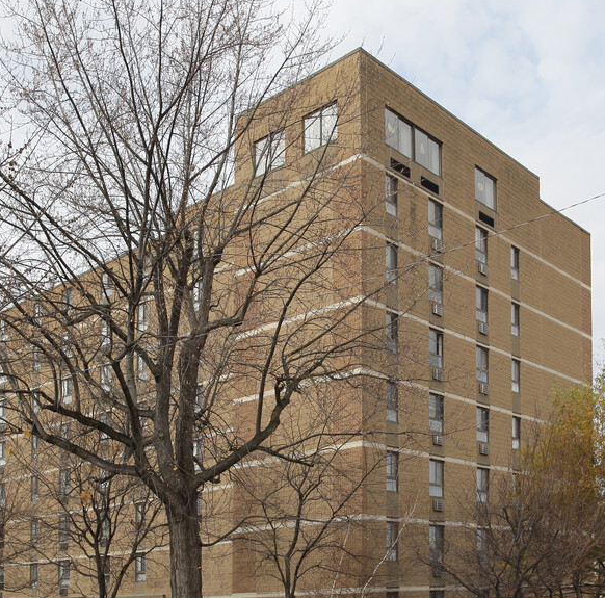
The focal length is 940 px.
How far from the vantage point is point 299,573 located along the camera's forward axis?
33.1 m

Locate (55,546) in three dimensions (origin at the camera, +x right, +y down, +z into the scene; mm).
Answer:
(-11542, 11559, 43200)

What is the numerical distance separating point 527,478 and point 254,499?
27.8 feet

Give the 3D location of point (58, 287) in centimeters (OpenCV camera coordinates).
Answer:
(-595, -28, 2283)

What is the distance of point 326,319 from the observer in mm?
21747

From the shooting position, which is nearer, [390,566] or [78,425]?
[78,425]

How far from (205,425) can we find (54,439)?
352cm

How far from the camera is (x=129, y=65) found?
19.0m

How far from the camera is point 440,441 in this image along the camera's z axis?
39.1 m

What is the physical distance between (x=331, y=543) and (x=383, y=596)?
5701 millimetres

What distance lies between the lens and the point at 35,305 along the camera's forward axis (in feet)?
58.2

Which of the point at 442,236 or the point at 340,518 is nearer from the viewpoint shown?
the point at 340,518

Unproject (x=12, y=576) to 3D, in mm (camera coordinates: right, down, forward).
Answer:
(-15158, 14521, 48238)

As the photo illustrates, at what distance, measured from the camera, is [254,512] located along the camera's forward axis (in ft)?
112

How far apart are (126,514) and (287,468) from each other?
11.5 meters

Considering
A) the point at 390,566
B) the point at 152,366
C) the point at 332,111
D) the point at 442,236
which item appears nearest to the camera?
the point at 152,366

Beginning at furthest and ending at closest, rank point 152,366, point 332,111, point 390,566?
point 390,566, point 332,111, point 152,366

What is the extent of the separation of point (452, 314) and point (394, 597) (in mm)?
12249

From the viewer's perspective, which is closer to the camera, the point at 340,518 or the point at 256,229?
the point at 256,229

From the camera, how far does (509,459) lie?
43.4 meters

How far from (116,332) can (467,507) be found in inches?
900

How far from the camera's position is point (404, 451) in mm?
36236

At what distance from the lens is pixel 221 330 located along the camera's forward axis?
21.2 m
